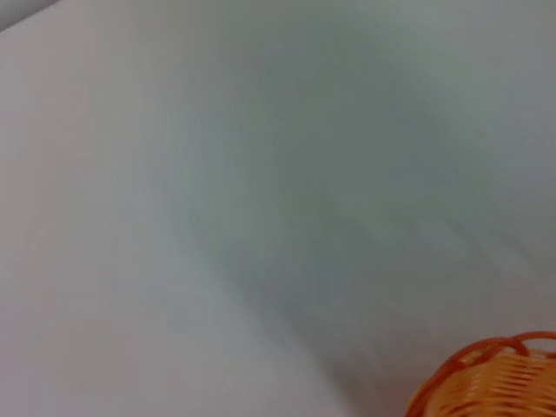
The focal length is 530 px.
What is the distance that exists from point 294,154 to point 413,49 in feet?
0.313

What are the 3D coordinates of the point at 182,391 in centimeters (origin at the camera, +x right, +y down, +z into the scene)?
(-3.8, 7.6, 22.3)

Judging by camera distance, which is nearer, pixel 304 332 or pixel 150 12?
pixel 304 332

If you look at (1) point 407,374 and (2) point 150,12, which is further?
(2) point 150,12

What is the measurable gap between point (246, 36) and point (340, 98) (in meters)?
0.060

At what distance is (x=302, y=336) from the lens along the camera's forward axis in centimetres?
23.8

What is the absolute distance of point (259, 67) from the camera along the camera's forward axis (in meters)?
0.279

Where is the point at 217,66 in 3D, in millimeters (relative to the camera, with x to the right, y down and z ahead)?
(-28, -75, 276)

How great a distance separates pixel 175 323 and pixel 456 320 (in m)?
0.129

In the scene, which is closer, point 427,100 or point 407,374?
point 407,374

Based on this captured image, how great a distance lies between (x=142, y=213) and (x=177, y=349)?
64 mm

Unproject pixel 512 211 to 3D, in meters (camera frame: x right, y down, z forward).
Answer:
(0.122, 0.000, 0.271)

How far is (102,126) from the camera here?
0.845 feet

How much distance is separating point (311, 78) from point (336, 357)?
0.469ft

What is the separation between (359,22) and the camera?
0.297 metres

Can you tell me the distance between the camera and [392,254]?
25.6 cm

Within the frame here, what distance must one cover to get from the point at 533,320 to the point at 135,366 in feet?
0.605

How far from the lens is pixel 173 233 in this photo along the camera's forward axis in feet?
0.804

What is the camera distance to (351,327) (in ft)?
0.794

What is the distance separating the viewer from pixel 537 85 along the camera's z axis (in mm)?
298

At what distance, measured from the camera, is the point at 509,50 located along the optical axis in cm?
30.3
